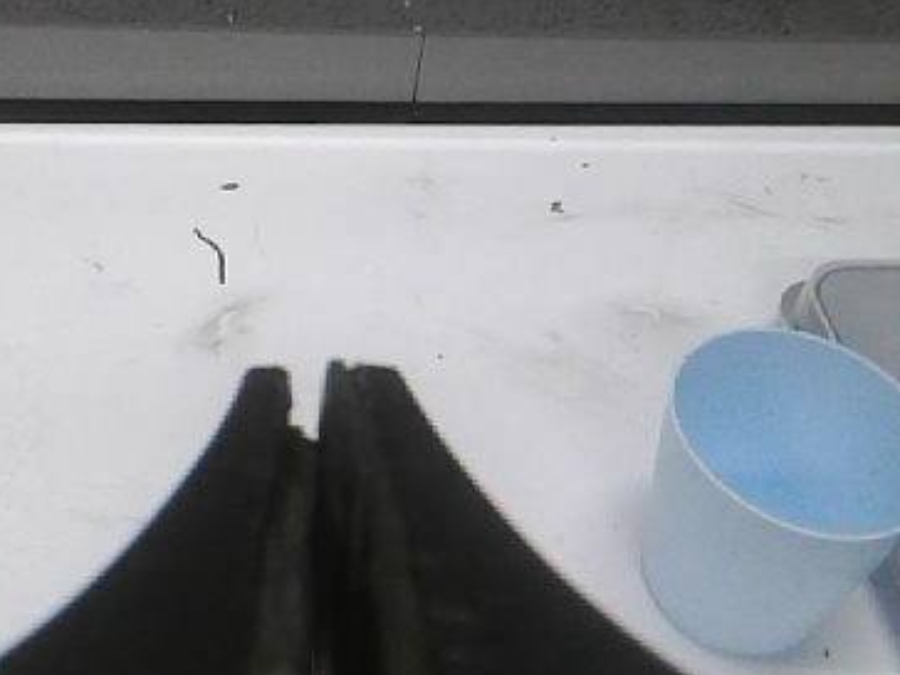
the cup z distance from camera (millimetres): 400
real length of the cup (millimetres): 101
